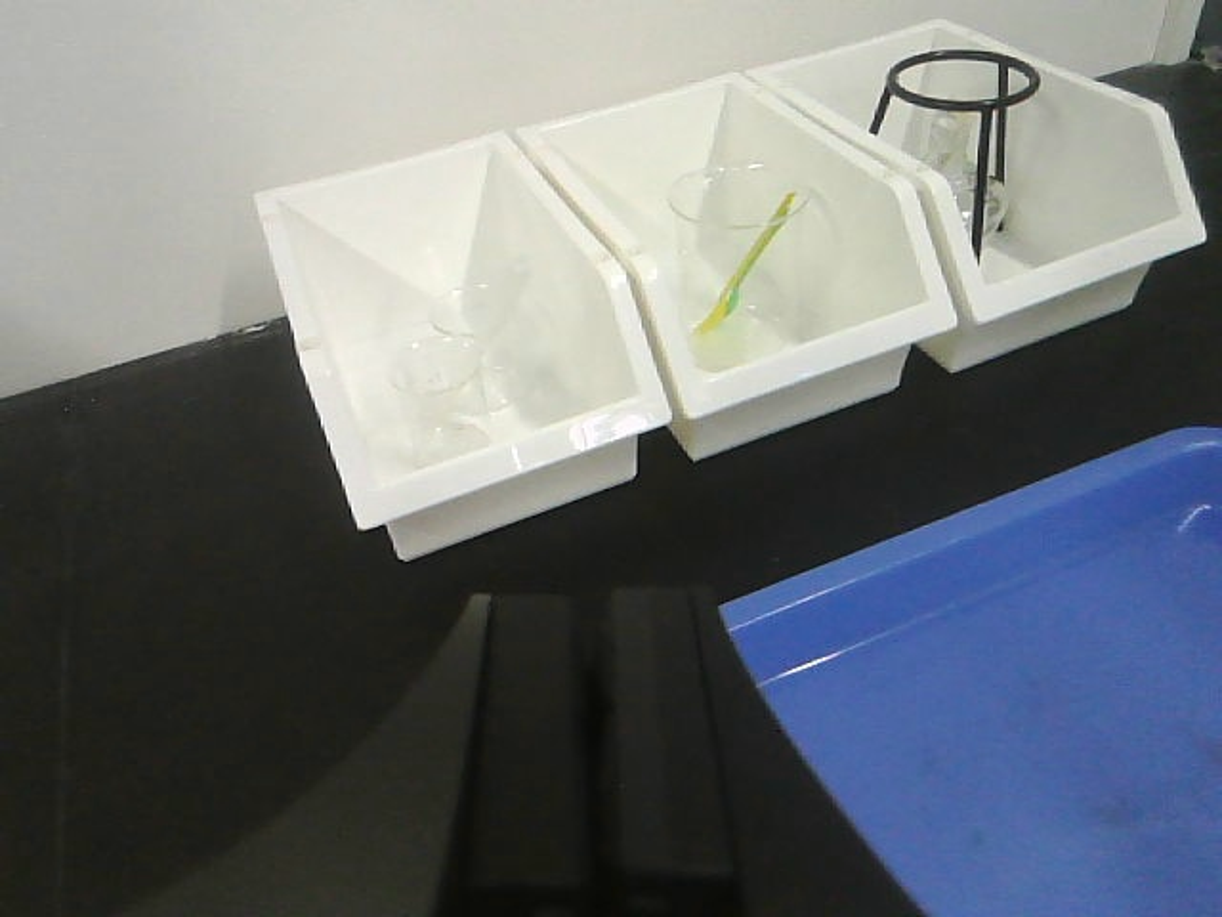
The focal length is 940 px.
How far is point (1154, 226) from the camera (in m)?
0.512
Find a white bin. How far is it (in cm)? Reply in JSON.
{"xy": [371, 243], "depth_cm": 58.8}
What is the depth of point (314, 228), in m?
0.566
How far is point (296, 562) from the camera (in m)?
0.487
